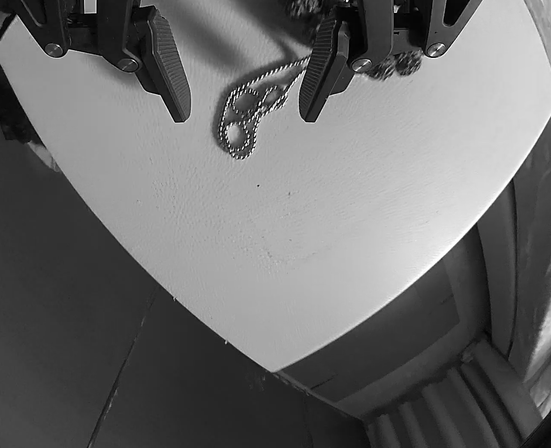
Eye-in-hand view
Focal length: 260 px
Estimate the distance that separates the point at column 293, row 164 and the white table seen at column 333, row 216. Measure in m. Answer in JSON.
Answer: {"value_m": 0.042}
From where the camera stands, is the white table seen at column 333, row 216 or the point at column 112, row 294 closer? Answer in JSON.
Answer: {"value": "white table seen at column 333, row 216"}
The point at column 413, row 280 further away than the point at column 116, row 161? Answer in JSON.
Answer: {"value": true}
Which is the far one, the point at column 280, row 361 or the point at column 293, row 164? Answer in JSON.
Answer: {"value": "point at column 280, row 361"}
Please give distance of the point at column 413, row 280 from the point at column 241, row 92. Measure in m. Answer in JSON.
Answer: {"value_m": 0.188}
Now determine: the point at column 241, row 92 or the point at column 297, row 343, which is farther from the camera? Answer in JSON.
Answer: {"value": "point at column 297, row 343"}
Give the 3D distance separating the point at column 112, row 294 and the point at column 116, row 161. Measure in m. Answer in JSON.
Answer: {"value_m": 0.490}
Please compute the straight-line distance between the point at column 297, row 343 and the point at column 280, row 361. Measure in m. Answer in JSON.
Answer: {"value_m": 0.027}
